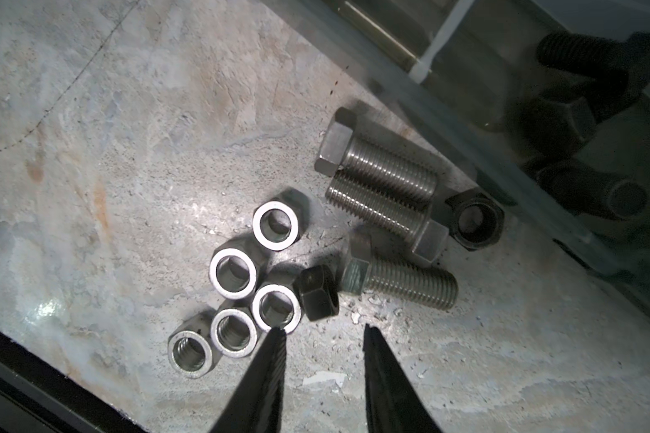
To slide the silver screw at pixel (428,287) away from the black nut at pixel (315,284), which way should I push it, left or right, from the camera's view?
right
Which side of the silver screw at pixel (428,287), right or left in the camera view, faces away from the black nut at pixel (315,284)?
right
